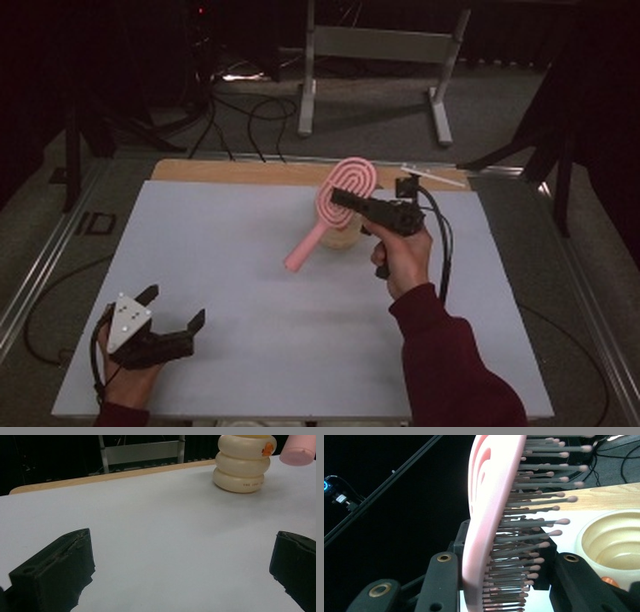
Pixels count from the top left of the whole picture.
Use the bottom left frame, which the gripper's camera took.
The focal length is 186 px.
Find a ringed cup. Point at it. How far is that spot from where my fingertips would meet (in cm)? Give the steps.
Where the fingertips would meet: at (180, 542), depth: about 11.4 cm
Ringed cup: at (243, 461), depth: about 32.8 cm
Forward = object depth - fingertip depth = 32.8 - 11.4 = 21.4 cm
Right of the fingertips: about 13.1 cm
Down from the fingertips: about -13.0 cm
Distance = sqrt(forward^2 + right^2 + down^2) = sqrt(21.4^2 + 13.1^2 + (-13.0)^2) = 28.3 cm
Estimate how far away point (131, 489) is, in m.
0.379
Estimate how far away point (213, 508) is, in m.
0.317
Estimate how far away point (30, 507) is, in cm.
31.5
